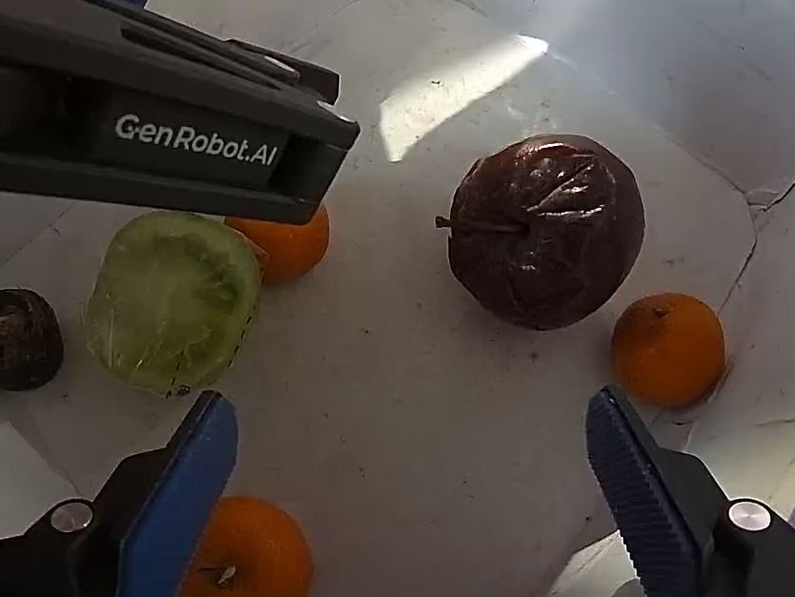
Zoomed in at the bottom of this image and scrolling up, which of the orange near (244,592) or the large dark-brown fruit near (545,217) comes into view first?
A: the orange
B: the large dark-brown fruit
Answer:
A
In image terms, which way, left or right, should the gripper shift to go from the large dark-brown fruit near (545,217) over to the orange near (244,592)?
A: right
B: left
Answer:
B
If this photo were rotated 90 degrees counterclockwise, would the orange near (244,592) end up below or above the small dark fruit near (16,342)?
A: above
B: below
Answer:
A
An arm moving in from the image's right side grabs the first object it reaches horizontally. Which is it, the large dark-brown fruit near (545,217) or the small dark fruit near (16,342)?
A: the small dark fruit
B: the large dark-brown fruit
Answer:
B
